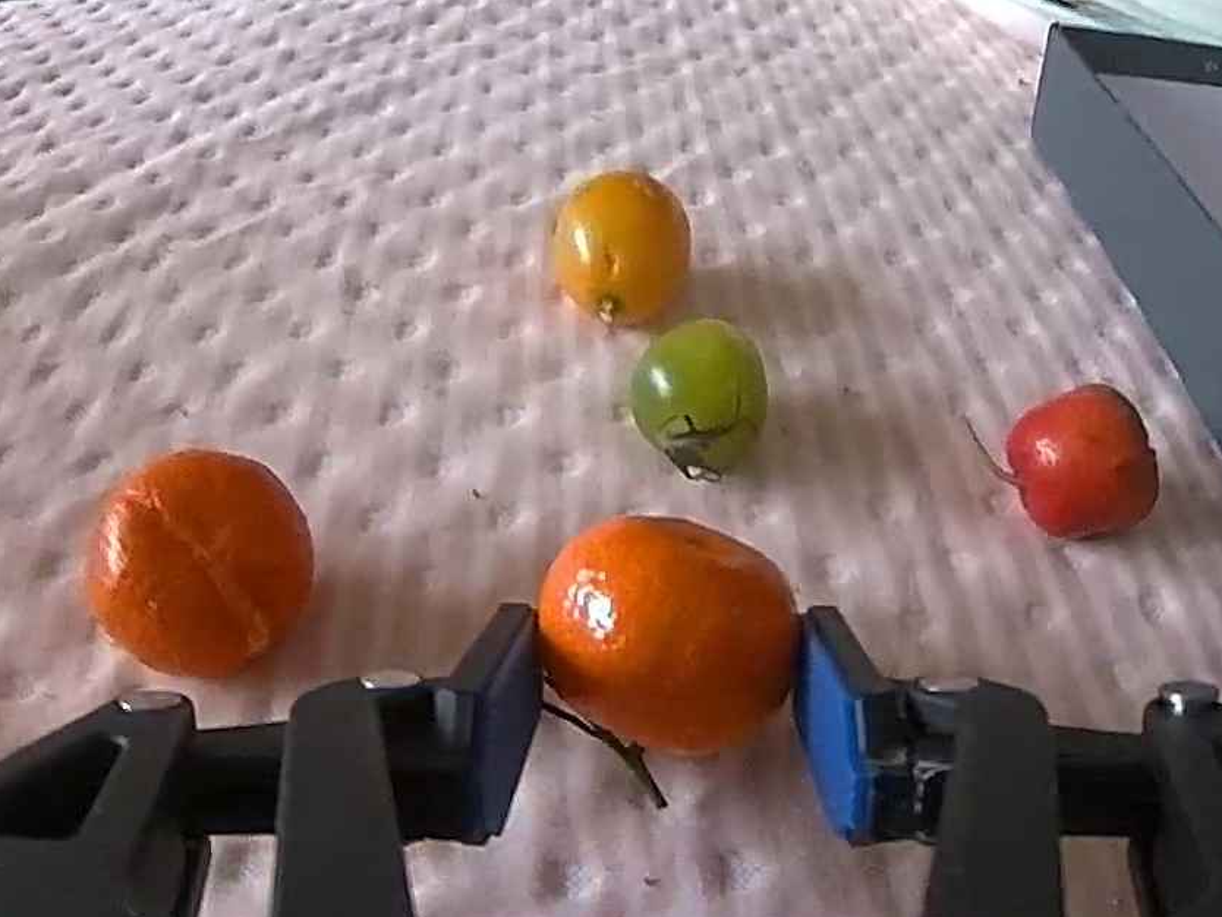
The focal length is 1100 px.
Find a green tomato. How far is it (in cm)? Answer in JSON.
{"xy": [701, 387], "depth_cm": 21.3}
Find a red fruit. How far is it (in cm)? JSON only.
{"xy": [1083, 466], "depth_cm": 19.8}
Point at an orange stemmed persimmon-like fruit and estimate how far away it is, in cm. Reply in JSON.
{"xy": [197, 552], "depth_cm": 16.3}
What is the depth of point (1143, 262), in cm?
27.2
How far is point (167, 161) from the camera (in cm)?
31.1
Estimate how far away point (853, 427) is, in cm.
23.6
